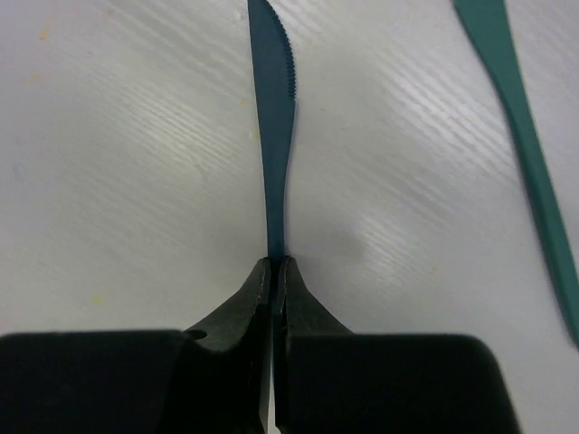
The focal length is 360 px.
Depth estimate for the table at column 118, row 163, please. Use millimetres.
140 millimetres
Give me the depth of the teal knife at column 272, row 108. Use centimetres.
12.6 centimetres
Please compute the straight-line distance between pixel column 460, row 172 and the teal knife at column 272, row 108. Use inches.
2.9 inches
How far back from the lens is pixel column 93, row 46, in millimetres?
124 millimetres
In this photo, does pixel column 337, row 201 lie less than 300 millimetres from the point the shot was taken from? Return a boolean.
True
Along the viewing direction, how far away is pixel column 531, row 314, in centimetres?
15.2 centimetres
